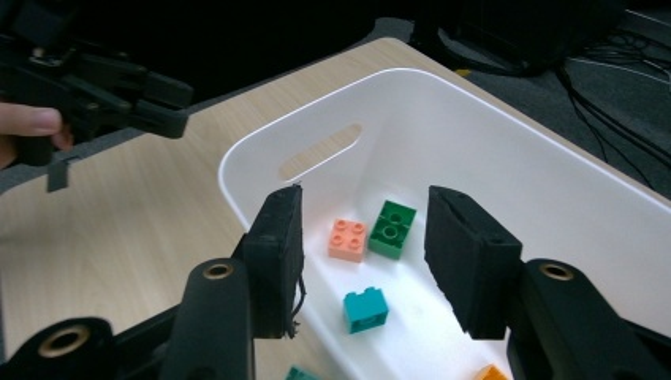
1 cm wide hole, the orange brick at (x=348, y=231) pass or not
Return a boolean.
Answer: False
